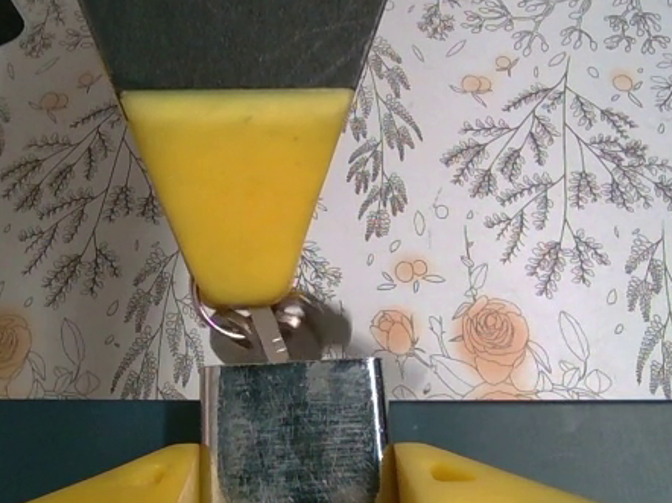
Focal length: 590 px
The in-plane displacement between the gripper axis and the padlock at (x=289, y=446) amounts to 0.001 metres left and 0.008 metres up.
